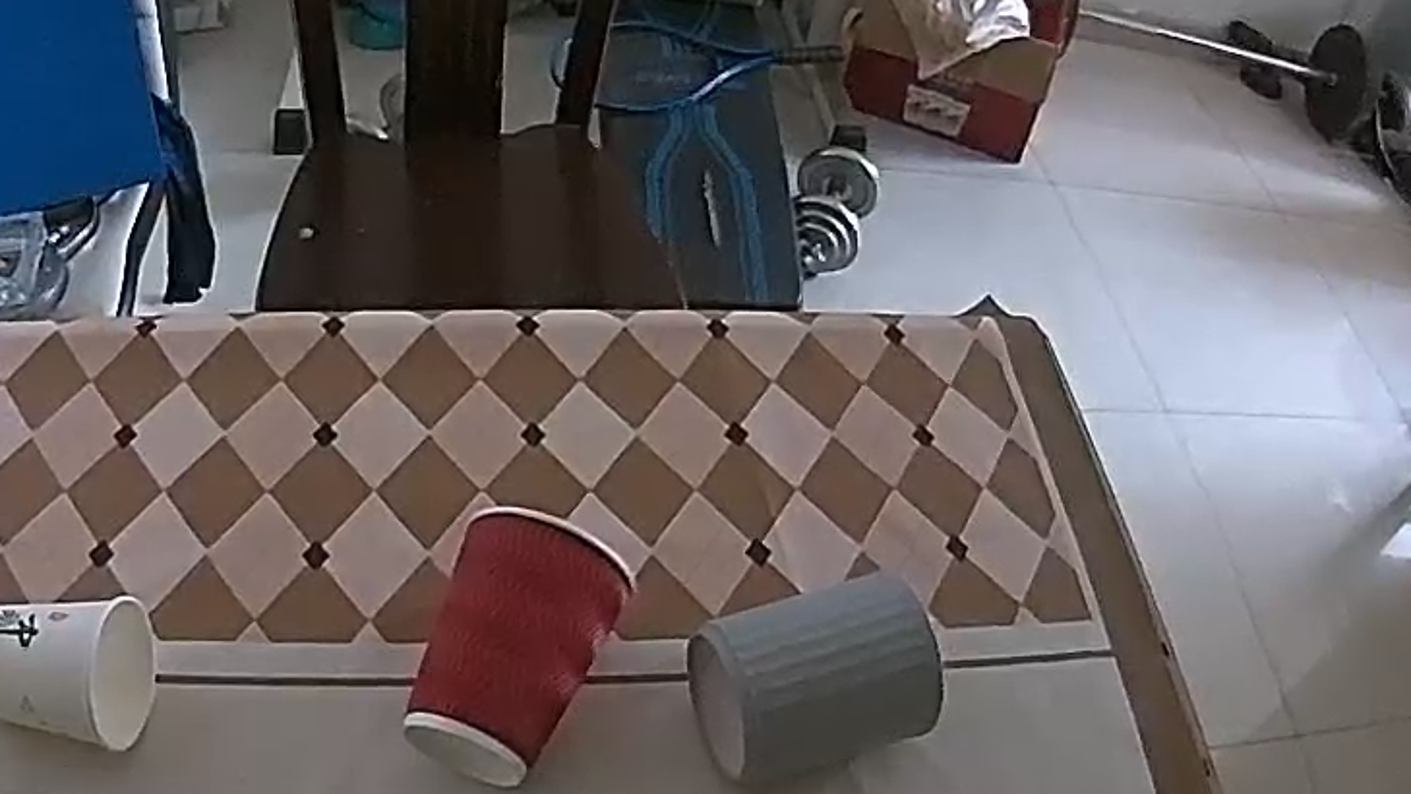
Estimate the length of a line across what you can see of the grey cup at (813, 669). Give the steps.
Physical span ~ 8.4 cm
Edges: (793, 597), (842, 766)
Apparent span = sqrt((842 - 793)**2 + (766 - 597)**2) = 176 px
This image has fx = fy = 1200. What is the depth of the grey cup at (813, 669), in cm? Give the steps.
Distance from the camera = focal length * physical span / apparent span = 1200 * 8.4 / 176 = 57.3 cm
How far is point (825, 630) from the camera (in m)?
0.538
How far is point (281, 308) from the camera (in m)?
1.182
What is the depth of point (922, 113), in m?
2.155
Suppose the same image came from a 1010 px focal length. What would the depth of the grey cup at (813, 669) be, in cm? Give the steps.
Distance from the camera = focal length * physical span / apparent span = 1010 * 8.4 / 176 = 48.2 cm
